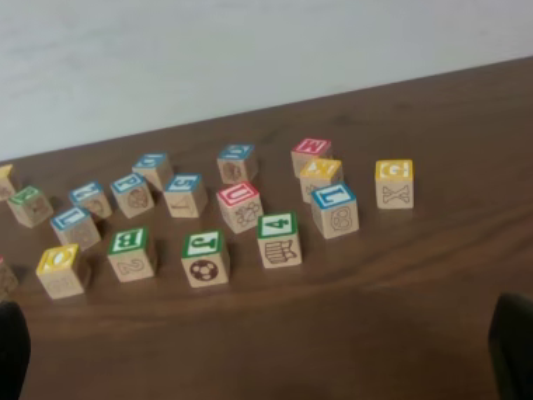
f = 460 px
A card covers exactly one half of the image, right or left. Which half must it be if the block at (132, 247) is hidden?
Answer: left
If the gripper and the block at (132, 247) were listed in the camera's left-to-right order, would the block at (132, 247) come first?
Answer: yes
